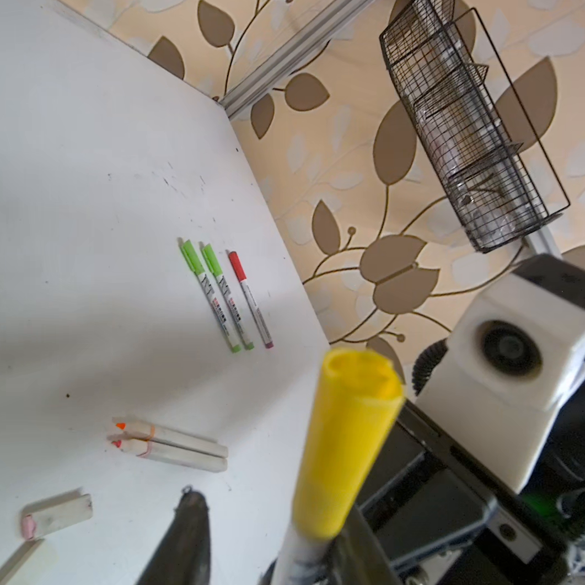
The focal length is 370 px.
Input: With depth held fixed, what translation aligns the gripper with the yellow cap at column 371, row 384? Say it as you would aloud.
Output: Right: two centimetres; up: five centimetres.
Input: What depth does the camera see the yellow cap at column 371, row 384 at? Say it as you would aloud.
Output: Five centimetres.
